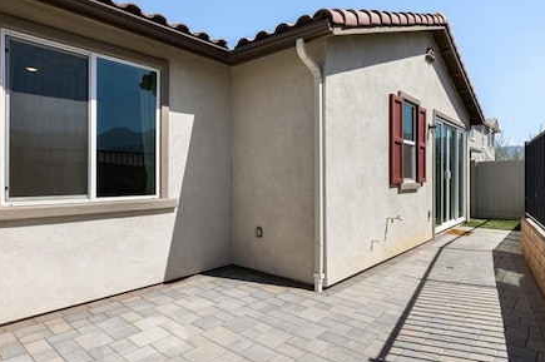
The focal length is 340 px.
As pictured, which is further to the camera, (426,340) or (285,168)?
(285,168)

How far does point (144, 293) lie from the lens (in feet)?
15.2

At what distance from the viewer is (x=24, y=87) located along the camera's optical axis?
3.68 meters

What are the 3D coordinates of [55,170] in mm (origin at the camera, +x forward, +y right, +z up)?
(3941, -2618, 124)

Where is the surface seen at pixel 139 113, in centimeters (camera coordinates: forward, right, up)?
(482, -194, 98)

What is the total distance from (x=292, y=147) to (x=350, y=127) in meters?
1.06

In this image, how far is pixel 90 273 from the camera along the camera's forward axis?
421 cm

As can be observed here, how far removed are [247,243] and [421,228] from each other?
15.6 ft

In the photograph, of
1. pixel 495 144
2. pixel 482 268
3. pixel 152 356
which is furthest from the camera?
pixel 495 144

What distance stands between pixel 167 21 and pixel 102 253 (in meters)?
3.24

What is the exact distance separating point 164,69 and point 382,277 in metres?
4.78

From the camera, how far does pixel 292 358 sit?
3.06m

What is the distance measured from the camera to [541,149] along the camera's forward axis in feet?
19.2

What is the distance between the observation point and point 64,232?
3963 millimetres

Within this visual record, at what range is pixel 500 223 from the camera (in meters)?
12.0

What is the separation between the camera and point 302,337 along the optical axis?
11.4 ft

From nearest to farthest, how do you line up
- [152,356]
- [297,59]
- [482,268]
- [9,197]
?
[152,356] → [9,197] → [297,59] → [482,268]

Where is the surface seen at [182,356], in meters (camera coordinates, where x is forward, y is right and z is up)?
(3.04, -0.83, -1.60)

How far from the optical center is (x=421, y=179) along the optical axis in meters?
8.06

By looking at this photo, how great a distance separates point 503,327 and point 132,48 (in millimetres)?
5751

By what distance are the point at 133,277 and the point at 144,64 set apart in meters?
3.05

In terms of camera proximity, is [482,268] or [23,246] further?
[482,268]

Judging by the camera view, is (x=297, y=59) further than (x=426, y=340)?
Yes
